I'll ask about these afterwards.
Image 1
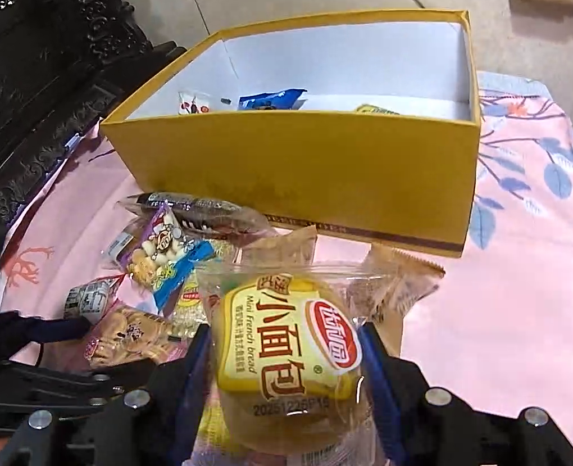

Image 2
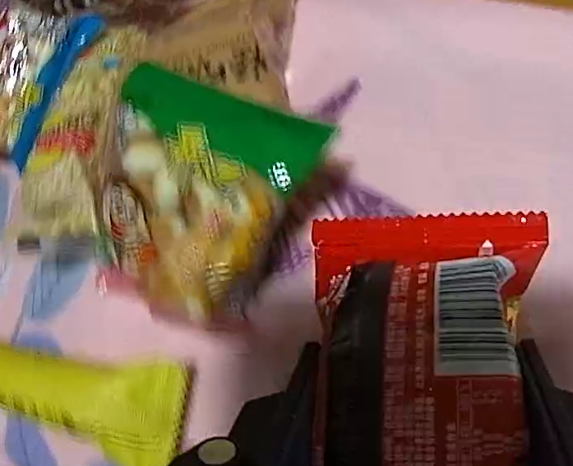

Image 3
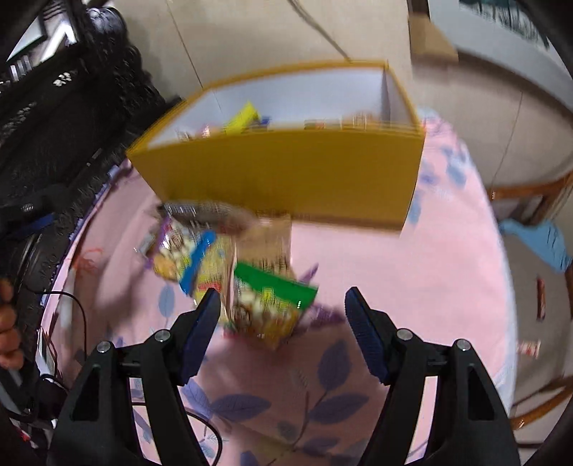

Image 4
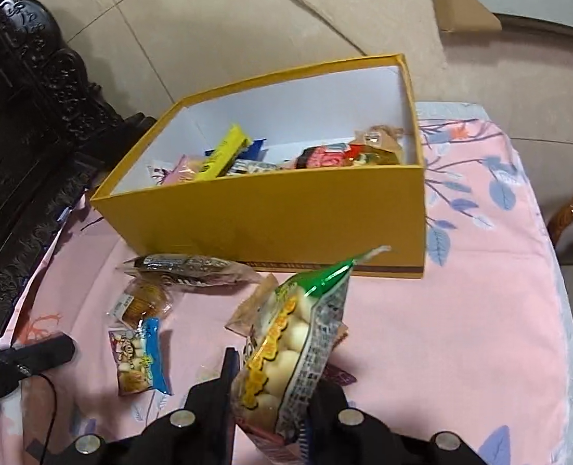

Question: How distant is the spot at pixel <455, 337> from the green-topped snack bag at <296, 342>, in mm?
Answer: approx 186 mm

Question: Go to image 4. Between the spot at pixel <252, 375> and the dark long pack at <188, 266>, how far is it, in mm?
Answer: I'd say 222 mm.

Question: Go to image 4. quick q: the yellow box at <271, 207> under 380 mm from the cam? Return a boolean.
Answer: True

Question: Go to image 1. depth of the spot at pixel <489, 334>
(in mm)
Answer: Looks like 193 mm.

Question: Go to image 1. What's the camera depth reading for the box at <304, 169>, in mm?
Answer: It's roughly 229 mm from the lens.

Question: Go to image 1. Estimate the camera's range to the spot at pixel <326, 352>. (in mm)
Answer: That's 103 mm.

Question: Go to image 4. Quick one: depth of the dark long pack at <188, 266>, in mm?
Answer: About 290 mm.

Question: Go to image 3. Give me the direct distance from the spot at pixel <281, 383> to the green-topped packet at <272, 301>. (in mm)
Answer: ~73 mm

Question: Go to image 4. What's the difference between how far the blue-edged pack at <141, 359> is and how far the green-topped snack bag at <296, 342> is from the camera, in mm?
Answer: Estimated 169 mm.

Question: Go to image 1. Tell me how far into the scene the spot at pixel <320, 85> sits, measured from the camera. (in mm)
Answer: The depth is 420 mm.

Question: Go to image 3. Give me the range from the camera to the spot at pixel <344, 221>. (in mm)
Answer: That's 211 mm.

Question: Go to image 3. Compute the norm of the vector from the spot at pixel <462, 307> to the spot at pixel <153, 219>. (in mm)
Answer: ~421 mm

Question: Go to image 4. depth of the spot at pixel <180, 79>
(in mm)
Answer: It's 507 mm away.

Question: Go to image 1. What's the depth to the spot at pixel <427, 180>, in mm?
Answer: Approximately 192 mm.

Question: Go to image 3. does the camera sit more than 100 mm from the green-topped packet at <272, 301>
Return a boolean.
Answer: True

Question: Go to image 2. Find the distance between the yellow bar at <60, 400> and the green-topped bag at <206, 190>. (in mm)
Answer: It comes to 79 mm.

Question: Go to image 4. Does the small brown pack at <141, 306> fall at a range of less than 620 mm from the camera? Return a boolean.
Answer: True

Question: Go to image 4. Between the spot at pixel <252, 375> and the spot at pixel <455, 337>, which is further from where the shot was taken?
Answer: Farther: the spot at pixel <455, 337>

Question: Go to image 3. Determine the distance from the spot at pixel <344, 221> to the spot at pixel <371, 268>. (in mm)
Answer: Roughly 53 mm in a straight line.

